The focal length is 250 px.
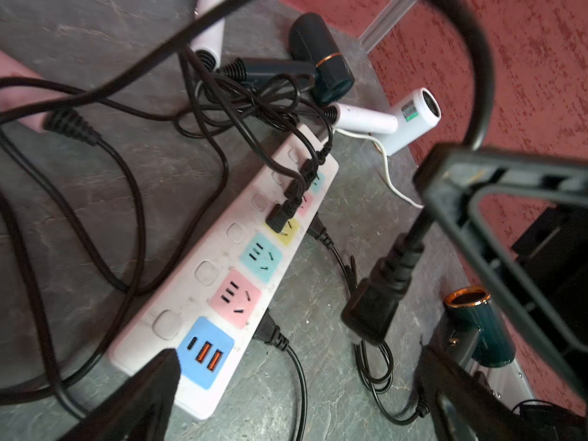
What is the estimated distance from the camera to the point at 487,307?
40.9 cm

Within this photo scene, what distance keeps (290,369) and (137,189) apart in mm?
208

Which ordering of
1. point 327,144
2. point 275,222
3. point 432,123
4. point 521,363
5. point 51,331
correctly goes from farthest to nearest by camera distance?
point 521,363 > point 432,123 > point 327,144 > point 275,222 > point 51,331

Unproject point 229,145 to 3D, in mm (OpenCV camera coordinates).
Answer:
(-74, -80, 285)

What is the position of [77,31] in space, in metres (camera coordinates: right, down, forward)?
(-0.195, -0.160, 0.226)

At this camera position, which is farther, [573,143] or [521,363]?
[521,363]

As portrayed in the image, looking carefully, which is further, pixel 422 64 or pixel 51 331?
pixel 422 64

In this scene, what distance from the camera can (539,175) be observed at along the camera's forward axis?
0.064 metres

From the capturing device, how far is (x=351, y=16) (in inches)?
23.12

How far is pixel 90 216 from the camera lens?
0.617 feet

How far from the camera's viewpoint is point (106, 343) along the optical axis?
0.166m

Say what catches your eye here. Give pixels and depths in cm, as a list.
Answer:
- pink socket (235,298): 20.2 cm
- teal socket (260,259): 22.6 cm

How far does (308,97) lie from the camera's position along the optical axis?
0.410m

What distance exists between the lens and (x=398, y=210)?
47.5 centimetres

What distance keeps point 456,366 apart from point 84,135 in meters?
0.257

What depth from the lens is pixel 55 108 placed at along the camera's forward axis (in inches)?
6.69

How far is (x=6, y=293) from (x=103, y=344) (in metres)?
0.061

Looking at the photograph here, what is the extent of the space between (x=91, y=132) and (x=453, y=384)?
25.7 centimetres
